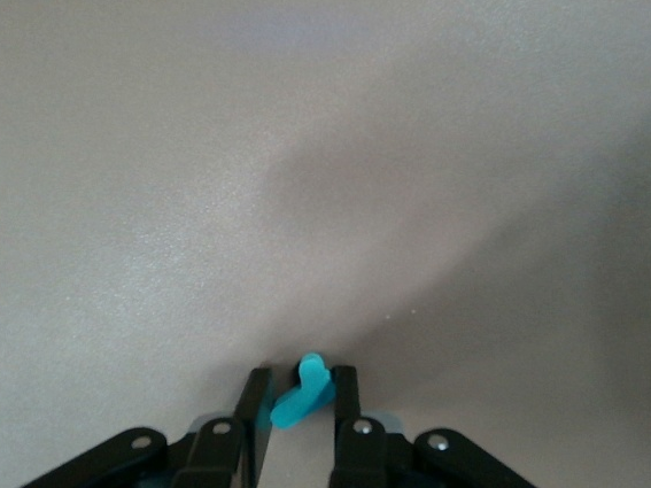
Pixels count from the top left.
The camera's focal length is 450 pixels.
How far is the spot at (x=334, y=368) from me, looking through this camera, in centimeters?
Depth: 15.7 centimeters.
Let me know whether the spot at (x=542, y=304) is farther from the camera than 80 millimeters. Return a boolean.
True
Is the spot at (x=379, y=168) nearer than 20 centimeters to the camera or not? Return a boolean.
True
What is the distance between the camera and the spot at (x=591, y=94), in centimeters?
14.3 centimeters, roughly.
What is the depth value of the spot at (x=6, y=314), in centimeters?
It's about 16.7 centimeters away.
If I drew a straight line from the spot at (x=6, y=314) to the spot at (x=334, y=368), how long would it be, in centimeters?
My estimate is 12.3 centimeters.
